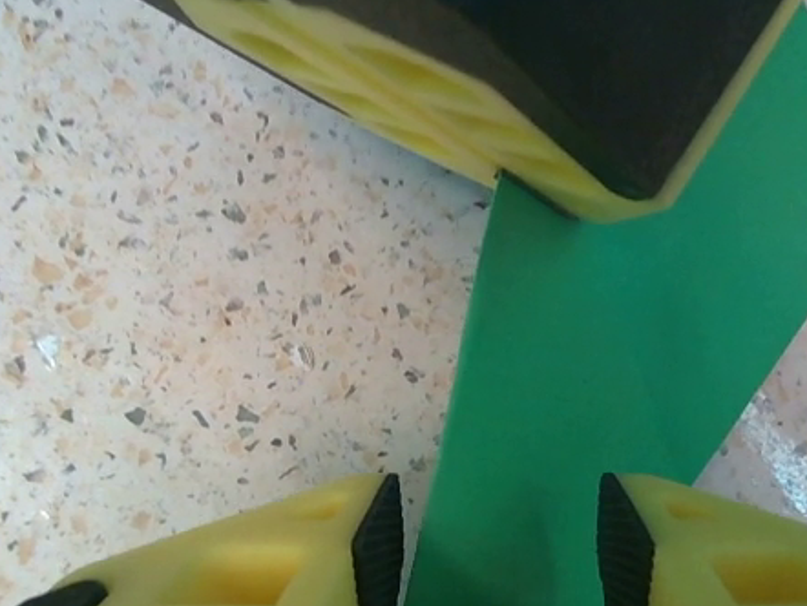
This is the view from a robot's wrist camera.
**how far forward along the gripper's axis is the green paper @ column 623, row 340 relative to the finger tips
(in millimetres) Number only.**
34

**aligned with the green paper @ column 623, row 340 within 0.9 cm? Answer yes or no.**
no

